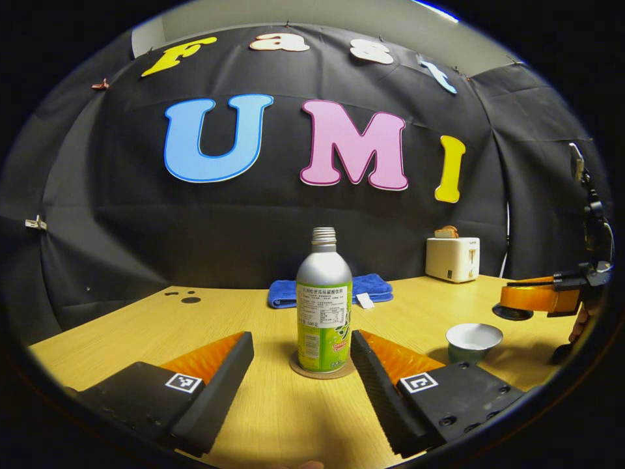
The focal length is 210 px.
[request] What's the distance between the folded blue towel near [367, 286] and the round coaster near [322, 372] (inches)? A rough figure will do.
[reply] 13
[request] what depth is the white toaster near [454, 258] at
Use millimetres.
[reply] 538
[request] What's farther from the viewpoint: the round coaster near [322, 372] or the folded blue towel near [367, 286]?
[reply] folded blue towel
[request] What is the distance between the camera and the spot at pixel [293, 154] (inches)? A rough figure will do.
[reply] 19
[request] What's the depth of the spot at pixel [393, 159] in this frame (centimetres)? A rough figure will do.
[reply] 53
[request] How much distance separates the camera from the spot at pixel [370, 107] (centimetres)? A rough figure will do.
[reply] 49
